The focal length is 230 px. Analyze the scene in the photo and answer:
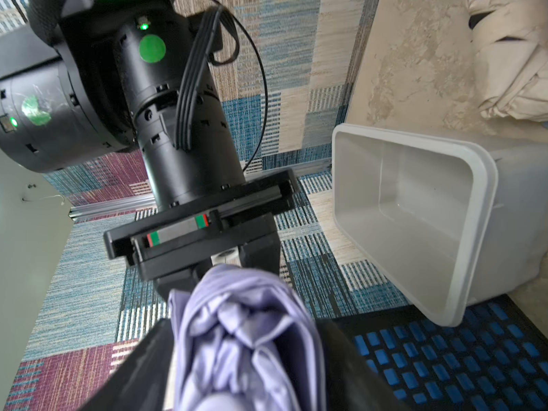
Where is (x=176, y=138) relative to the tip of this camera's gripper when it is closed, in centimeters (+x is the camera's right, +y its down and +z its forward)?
(-3.6, -7.9, 1.2)

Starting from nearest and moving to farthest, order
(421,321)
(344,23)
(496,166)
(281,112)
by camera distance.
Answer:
(496,166), (421,321), (344,23), (281,112)

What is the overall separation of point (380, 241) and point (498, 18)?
12.52 inches

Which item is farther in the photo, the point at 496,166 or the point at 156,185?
the point at 496,166

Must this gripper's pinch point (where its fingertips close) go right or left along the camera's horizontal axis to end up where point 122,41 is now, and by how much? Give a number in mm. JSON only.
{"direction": "left", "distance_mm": 70}

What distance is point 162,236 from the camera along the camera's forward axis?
0.094 metres

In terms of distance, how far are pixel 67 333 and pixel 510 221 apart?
82.6cm

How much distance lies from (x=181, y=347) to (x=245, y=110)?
2.093ft

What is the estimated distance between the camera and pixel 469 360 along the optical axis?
33.3 centimetres

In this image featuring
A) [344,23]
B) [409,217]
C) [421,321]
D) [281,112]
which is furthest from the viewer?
[281,112]

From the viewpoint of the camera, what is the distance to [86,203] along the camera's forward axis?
0.691 m

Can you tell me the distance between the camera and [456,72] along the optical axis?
39.5 cm

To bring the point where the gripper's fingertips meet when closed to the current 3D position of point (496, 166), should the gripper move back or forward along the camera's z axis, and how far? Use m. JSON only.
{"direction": "forward", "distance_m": 0.138}

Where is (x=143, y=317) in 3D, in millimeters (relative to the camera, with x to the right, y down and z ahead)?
(-329, 263, 547)

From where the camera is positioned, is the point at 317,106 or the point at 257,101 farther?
the point at 317,106

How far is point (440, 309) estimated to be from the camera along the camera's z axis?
322mm

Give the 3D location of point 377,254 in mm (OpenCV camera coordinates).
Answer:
(178, 80, 435)

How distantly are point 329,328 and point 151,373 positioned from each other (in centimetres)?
6.5

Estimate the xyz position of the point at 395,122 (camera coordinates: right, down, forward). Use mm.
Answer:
(261, -170, 536)

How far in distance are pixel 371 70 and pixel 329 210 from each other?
38.7 centimetres

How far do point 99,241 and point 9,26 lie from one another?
20.38 inches

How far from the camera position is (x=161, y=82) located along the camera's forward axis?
0.362 ft

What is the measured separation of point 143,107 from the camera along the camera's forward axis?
0.370 ft

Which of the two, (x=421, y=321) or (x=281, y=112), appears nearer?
(x=421, y=321)

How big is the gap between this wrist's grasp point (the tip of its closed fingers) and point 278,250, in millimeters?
35

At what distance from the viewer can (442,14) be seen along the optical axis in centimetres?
39.7

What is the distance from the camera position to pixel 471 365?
33.0cm
